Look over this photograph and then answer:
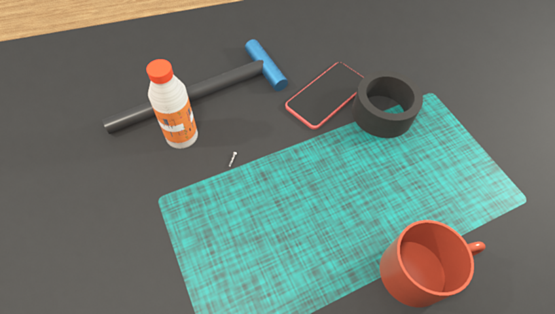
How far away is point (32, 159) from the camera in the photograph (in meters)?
0.559

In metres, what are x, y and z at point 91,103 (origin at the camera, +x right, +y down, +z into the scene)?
(-0.310, -0.090, 0.618)

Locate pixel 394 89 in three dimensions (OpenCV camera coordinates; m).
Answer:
(0.196, -0.114, 0.620)

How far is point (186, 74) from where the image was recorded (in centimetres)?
65.6

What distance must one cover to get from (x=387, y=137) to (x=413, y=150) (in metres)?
0.045

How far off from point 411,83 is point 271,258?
0.353 metres

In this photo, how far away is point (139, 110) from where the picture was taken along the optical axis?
581 millimetres

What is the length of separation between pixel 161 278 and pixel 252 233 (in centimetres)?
13.0

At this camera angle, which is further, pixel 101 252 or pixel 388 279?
pixel 101 252

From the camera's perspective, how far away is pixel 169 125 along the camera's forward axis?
524 millimetres

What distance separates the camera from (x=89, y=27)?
2.339 ft

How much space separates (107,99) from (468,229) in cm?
59.9

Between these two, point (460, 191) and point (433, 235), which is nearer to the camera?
point (433, 235)

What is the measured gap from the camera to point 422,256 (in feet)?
1.619

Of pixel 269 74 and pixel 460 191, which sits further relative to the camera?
pixel 269 74

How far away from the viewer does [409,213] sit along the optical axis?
1.738ft

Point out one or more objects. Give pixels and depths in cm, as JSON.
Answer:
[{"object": "mug", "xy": [427, 263], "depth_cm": 48.9}, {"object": "phone", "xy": [324, 95], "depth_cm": 62.9}, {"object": "hammer", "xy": [209, 87], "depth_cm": 61.4}]

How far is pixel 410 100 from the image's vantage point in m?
0.599
